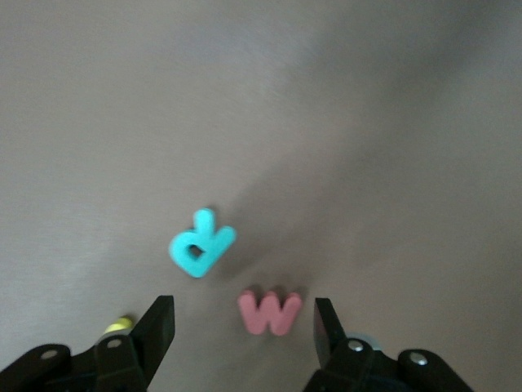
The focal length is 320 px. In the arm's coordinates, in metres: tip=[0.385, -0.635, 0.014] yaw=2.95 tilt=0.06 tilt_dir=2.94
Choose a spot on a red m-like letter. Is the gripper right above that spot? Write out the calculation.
Red m-like letter: pixel (270, 311)
Going straight down, the gripper lands at: (243, 304)
Gap right in the image ≈ 0.015 m
Gap up in the image ≈ -0.005 m
Image right, in the arm's axes = (cos(yaw), sin(yaw)) = (cos(2.95), sin(2.95)) = (-0.982, 0.190)
Image up, in the arm's axes = (-sin(yaw), cos(yaw)) = (-0.190, -0.982)
Move = gap right * image right + gap up * image up = 0.015 * (-0.982, 0.190) + (-0.005) * (-0.190, -0.982) = (-0.014, 0.008) m
Goal = tip + move = (0.385, -0.635) + (-0.014, 0.008) = (0.371, -0.627) m
Distance to move = sqrt((-0.014)^2 + 0.008^2) = 0.016 m
Lined up (within 0.02 m)? 0.016 < 0.02, so yes
